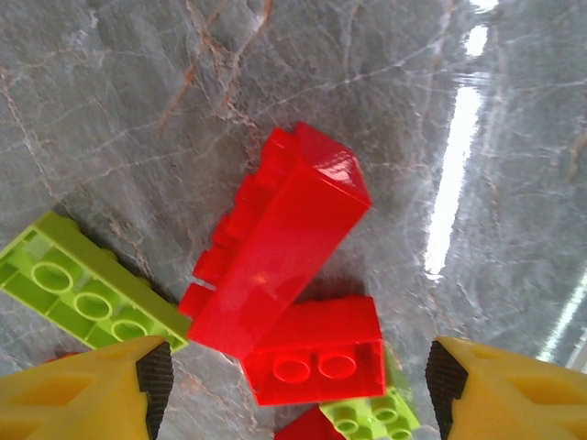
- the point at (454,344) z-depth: 83 mm
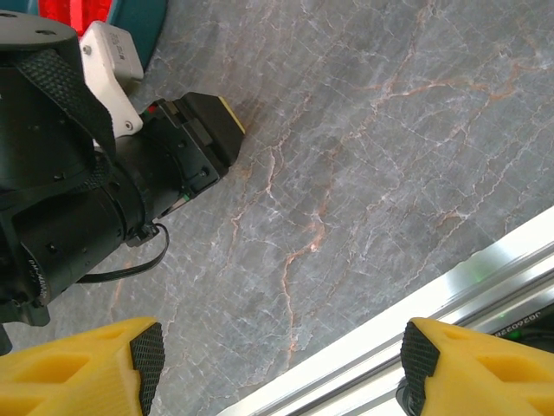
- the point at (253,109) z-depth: 309 mm
